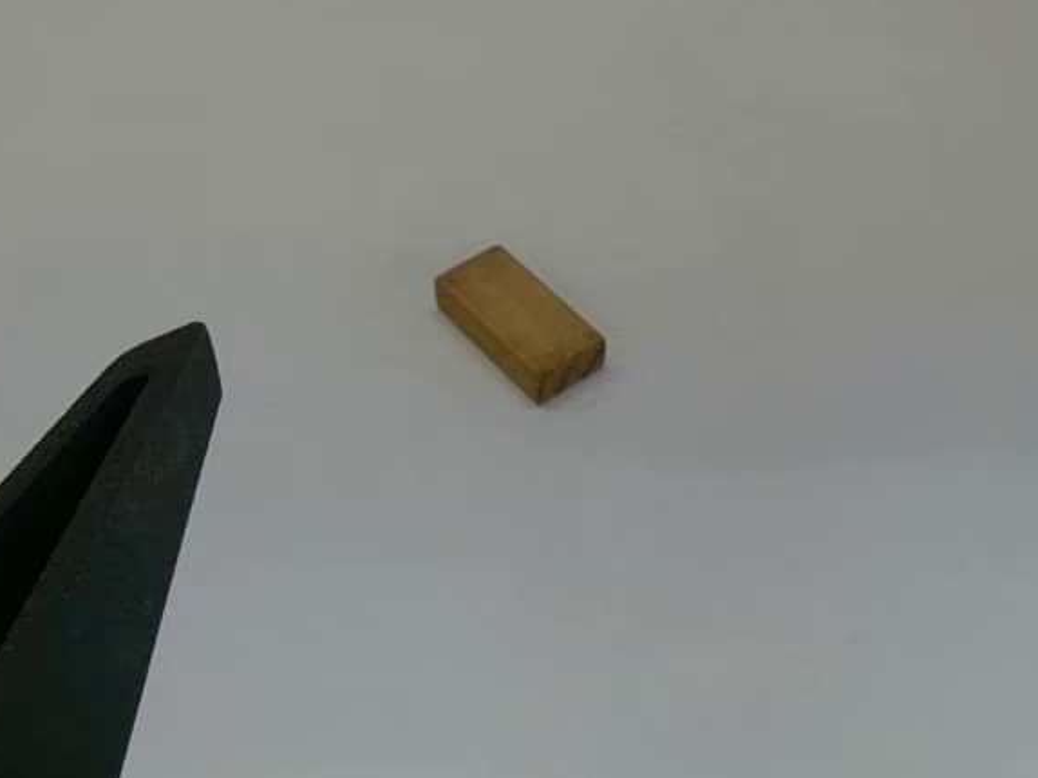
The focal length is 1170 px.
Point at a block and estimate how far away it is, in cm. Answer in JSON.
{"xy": [525, 328], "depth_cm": 39.0}
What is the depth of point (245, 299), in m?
0.425
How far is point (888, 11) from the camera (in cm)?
55.9
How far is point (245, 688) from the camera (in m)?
0.323
